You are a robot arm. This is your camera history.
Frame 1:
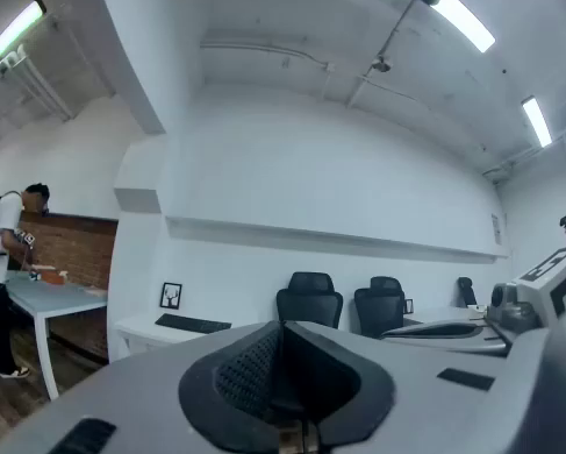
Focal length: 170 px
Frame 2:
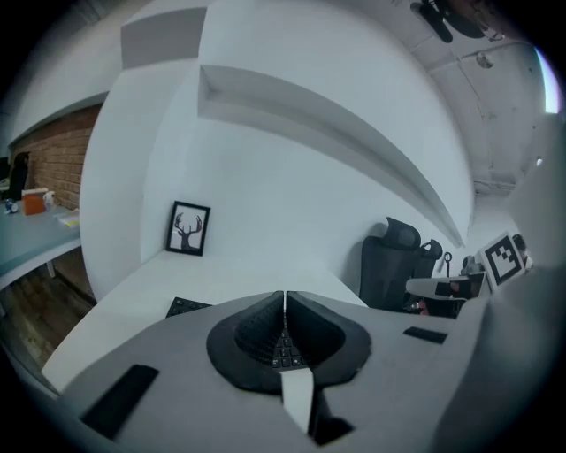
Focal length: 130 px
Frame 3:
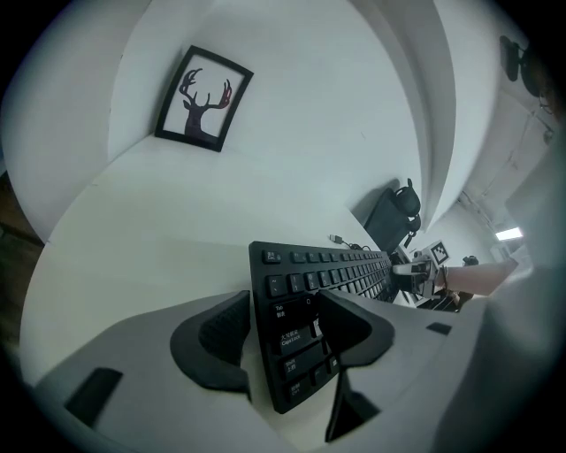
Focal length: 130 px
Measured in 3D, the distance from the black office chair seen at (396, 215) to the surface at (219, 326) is 1.08 m.
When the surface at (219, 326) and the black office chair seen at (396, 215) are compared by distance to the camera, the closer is the surface at (219, 326).
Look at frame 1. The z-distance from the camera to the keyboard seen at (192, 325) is 0.86 m.
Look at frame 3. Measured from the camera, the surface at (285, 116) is 0.30 m away.
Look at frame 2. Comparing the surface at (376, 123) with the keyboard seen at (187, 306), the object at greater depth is the surface at (376, 123).
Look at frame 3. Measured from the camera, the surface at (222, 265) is 0.11 m away.
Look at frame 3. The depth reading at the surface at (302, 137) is 0.35 m.
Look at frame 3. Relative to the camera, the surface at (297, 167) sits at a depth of 0.43 m.
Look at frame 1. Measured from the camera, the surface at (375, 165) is 1.68 m away.
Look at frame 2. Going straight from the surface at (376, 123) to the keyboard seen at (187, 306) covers 0.89 m.
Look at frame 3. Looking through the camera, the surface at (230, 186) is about 0.21 m away.
